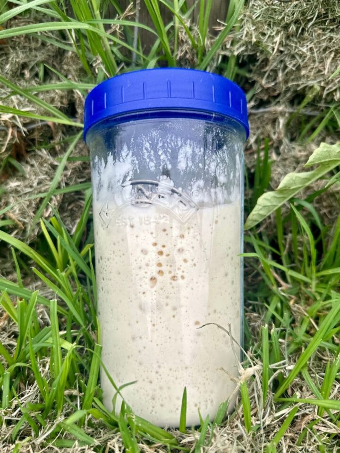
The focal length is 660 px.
When the green grass blade @ (265, 363) and the spot at pixel (276, 120) are compared by camera distance, the farther is the spot at pixel (276, 120).
From the green grass blade @ (265, 363) to the blue plastic lid @ (165, 95) it is 15.8cm.
In camera coordinates, the glass jar has a depth of 36.7cm.
Measured from the camera, the sourdough starter is 36.7cm away.
In camera coordinates, the blue plastic lid has a depth of 36.1cm.
The direct distance between the glass jar @ (169, 238) and the sourdough starter @ (169, 308) works out to 3.9cm.
The distance separating the spot at pixel (164, 351) and the spot at pixel (276, 120) is roughly 18.7cm.
